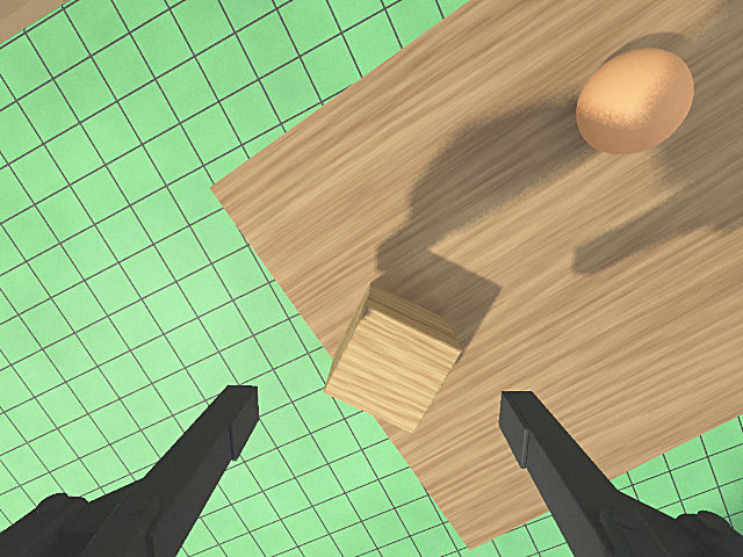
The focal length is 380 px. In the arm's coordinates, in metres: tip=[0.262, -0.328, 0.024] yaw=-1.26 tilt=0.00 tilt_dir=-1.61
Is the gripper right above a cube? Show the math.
Cube: at (392, 359)
Going straight down, the gripper lands at: (378, 357)
Gap right in the picture ≈ 0.006 m
Gap up in the picture ≈ -0.001 m
Picture right, in the arm's axes = (cos(yaw), sin(yaw)) = (cos(-1.26), sin(-1.26)) = (0.306, -0.952)
Picture up, in the arm's axes = (-sin(yaw), cos(yaw)) = (0.952, 0.306)
Move = gap right * picture right + gap up * picture up = 0.006 * (0.306, -0.952) + (-0.001) * (0.952, 0.306) = (0.001, -0.006) m
Goal = tip + move = (0.262, -0.328) + (0.001, -0.006) = (0.263, -0.334) m
Length of the move = sqrt(0.001^2 + (-0.006)^2) = 0.006 m
Lined up (within 0.02 m)? 0.006 < 0.02, so yes
